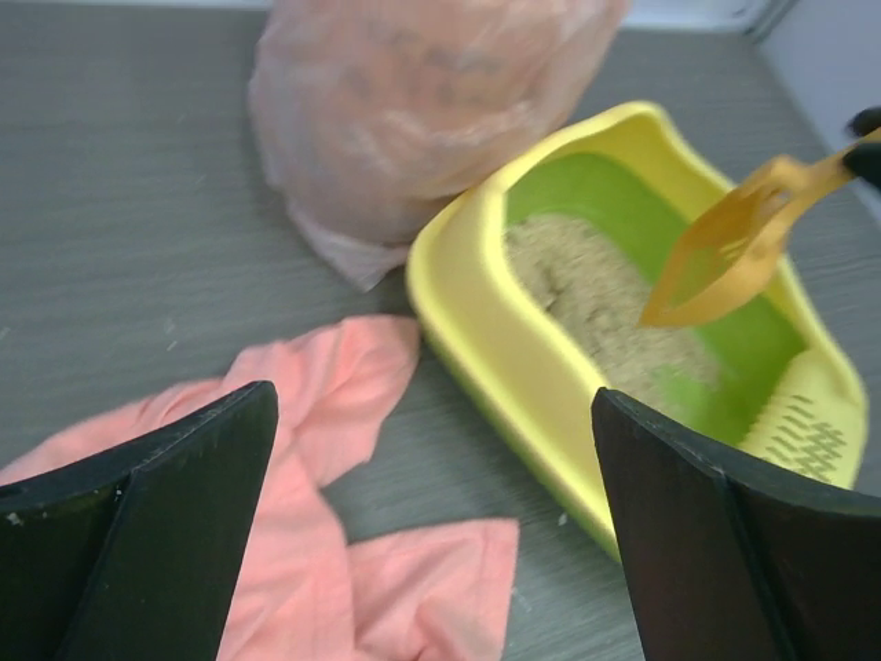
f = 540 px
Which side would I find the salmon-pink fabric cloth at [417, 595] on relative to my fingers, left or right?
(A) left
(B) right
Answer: A
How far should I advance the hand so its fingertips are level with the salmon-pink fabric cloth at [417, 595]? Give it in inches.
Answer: 0.4 inches
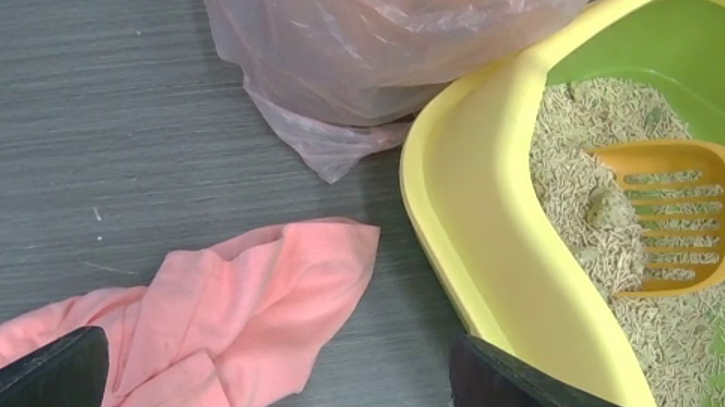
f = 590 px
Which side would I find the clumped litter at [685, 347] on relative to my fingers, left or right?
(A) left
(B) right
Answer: B
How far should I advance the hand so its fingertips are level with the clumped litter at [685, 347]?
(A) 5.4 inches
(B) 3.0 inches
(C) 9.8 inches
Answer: A
